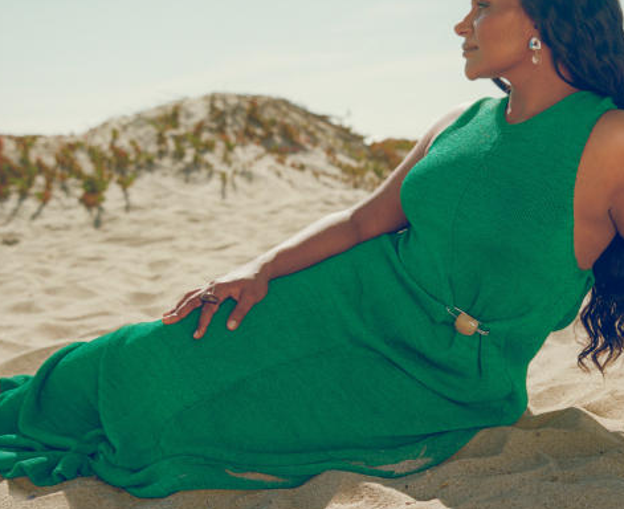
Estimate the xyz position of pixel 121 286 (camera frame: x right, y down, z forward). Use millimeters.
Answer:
(-1141, 203, 4941)

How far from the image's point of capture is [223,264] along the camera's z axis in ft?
17.7

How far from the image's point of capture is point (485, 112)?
240 centimetres

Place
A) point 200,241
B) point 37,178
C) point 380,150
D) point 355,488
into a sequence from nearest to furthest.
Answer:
point 355,488, point 200,241, point 37,178, point 380,150

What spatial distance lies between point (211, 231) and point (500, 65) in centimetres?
446

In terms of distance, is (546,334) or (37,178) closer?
(546,334)

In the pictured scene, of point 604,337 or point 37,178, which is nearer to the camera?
point 604,337

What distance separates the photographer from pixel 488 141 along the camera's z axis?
7.41 ft

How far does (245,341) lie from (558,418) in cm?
103

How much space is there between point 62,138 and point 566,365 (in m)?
8.11

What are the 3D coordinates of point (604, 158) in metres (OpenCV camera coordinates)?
(0.80, -0.26, 2.09)

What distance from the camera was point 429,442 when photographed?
7.65 ft

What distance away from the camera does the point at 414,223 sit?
7.73 feet

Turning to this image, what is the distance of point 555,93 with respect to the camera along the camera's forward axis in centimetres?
223

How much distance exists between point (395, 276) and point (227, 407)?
0.63 metres

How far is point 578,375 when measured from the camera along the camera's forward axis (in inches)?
118

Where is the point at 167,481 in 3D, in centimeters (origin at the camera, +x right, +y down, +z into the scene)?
(-41, 65, 229)

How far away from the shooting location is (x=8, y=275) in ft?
18.1

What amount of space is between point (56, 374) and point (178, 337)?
0.46m

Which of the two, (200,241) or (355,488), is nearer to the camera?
(355,488)

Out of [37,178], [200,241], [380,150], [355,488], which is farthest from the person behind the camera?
[380,150]

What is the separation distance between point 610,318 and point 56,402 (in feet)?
5.83

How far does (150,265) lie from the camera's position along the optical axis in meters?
5.52
